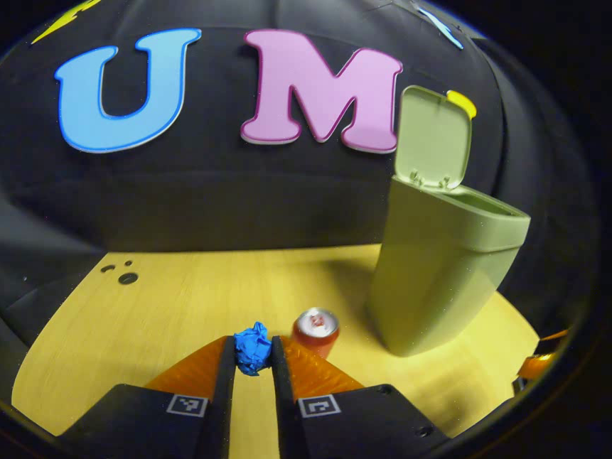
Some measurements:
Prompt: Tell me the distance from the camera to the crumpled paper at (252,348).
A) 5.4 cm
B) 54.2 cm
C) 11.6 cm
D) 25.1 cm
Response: C

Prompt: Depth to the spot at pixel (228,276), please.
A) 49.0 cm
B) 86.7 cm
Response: A

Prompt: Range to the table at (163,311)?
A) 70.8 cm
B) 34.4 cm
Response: B

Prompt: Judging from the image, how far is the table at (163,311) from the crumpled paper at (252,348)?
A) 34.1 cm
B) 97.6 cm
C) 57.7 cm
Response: A

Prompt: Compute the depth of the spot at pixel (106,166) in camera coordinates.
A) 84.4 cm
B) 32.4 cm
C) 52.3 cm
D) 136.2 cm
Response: B

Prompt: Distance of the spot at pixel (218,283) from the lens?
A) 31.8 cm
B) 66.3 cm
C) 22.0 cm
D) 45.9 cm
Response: D

